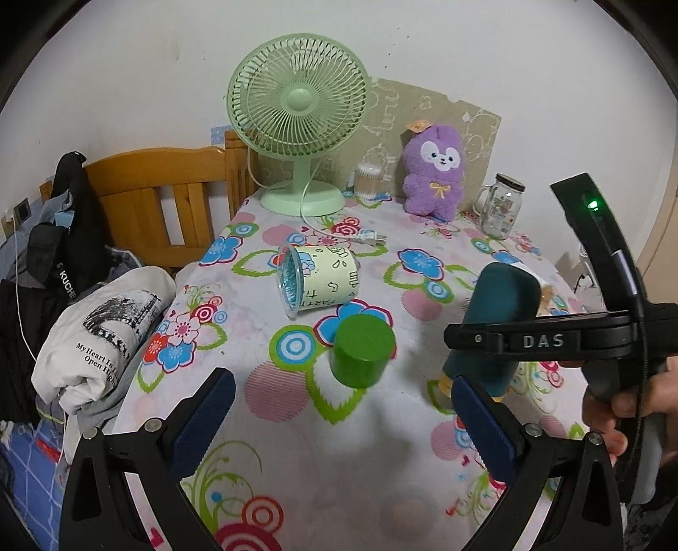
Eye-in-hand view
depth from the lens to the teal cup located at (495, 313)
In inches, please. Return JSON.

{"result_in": 6.6}

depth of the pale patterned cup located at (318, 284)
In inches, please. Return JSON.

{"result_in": 9.7}

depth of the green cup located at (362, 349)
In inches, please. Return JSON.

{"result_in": 7.9}

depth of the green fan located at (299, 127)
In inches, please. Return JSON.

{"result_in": 12.7}

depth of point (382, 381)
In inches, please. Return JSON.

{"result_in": 9.1}

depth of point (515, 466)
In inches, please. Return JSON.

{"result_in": 2.1}

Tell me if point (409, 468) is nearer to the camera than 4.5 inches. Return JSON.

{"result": false}

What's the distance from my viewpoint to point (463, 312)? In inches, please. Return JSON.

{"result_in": 12.3}

